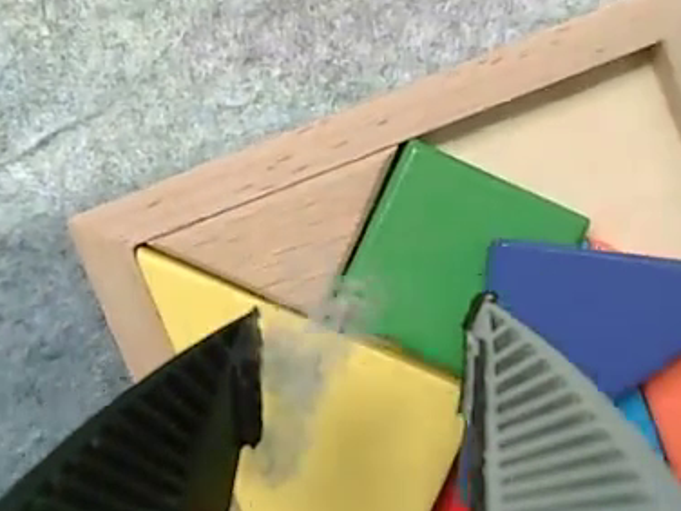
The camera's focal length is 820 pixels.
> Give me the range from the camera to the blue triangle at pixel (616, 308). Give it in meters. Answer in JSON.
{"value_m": 0.143}
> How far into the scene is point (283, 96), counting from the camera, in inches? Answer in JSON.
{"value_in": 6.1}
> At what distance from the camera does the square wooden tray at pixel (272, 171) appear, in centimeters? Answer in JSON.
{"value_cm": 14.6}
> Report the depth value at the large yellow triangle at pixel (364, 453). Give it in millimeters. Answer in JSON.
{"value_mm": 151}
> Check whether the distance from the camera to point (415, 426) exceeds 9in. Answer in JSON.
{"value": false}
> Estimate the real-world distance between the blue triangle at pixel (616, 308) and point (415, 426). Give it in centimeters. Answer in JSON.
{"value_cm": 4.1}
